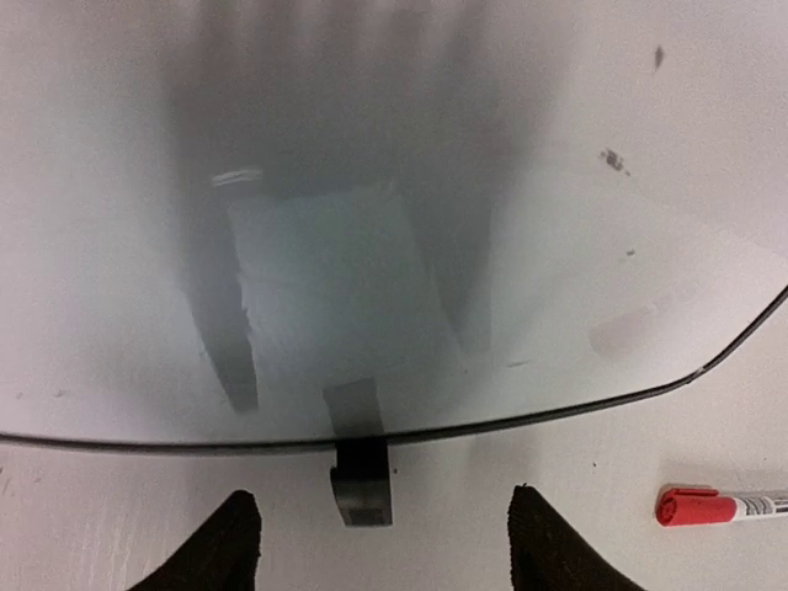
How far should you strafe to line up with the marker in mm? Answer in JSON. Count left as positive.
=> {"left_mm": -108}
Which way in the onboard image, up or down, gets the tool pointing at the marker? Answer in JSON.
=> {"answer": "down"}
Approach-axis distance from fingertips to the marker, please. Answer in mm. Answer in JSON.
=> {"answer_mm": 9}
